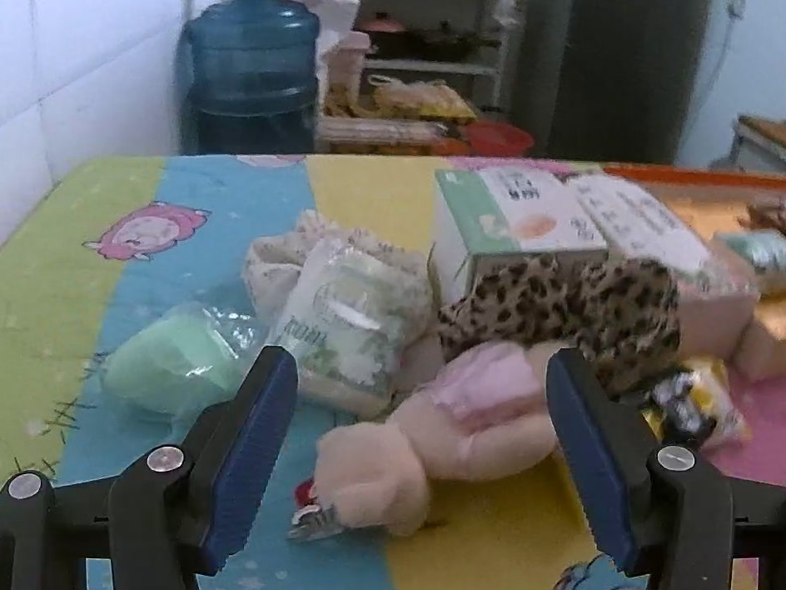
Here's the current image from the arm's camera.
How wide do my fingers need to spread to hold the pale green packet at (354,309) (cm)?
5.3cm.

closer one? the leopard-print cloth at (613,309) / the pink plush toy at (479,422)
The pink plush toy.

